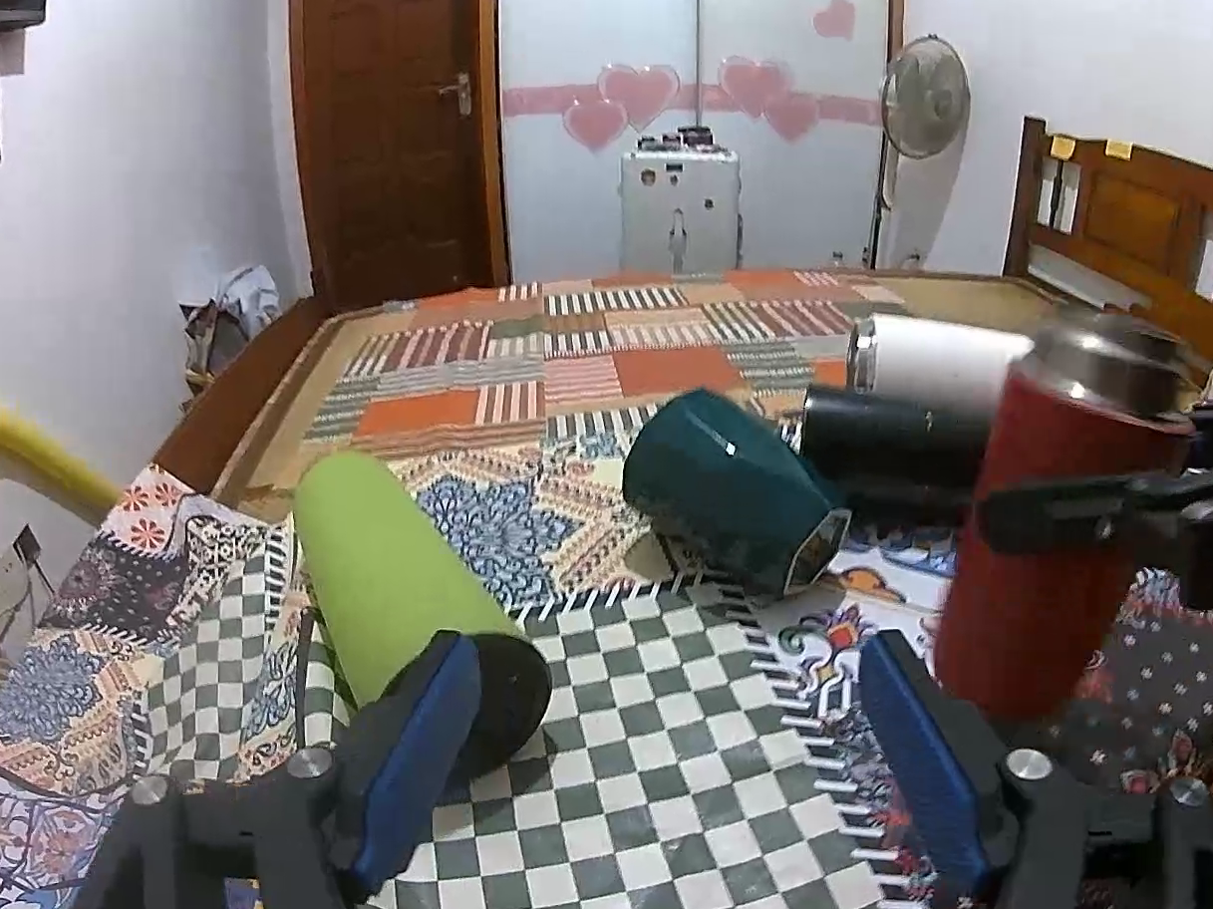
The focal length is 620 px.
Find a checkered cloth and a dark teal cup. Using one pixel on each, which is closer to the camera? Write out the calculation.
Checkered cloth: at (650, 891), depth ≈ 15.6 cm
Dark teal cup: at (711, 472), depth ≈ 25.5 cm
Compare the depths: 15.6 < 25.5
Answer: checkered cloth
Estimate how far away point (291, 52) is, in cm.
177.5
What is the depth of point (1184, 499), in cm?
9.7
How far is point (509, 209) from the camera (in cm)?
195.9
